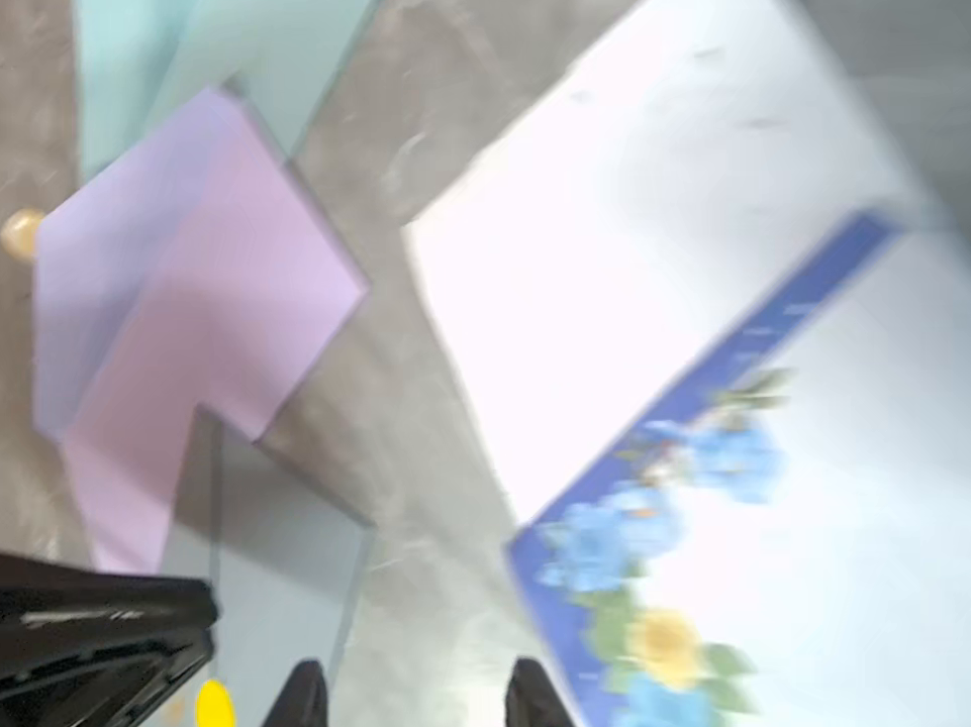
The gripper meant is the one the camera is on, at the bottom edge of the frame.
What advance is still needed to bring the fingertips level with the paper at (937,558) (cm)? 4.5
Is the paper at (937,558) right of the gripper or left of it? right
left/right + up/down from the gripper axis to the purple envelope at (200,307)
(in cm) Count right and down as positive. [-10.3, 5.4]
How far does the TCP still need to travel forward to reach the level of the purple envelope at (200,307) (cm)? 22.3
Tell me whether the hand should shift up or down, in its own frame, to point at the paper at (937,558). down
